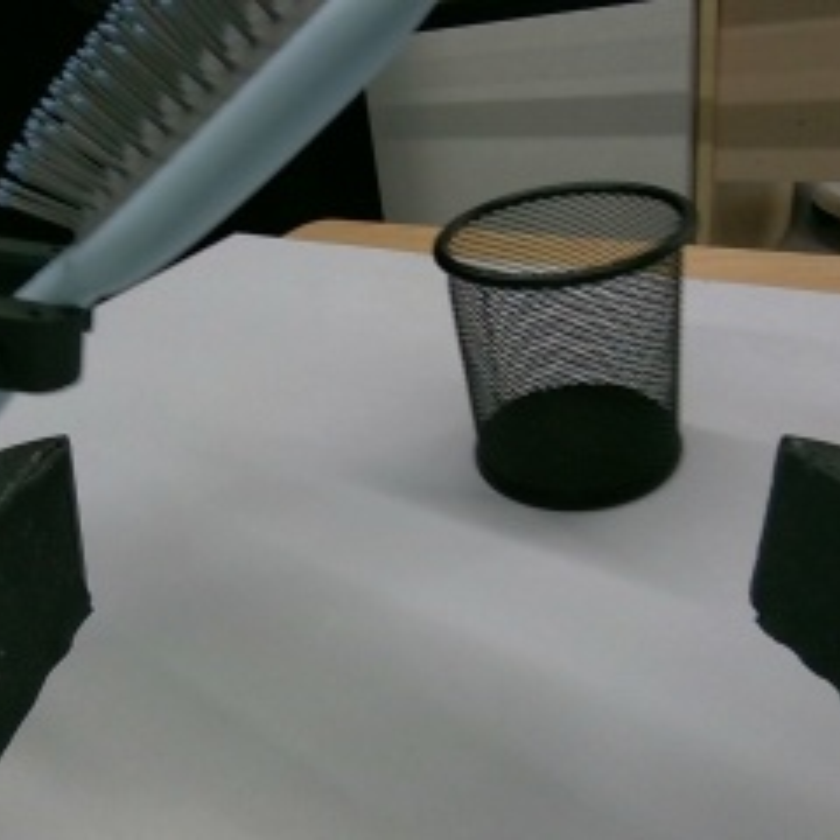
- Which of the two gets the larger horizontal pixel coordinate, the cup or the hairbrush?
- the cup
- Setting something down next to the cup but not between the cup and the hairbrush, which side of the cup should it go, left or right?
- right
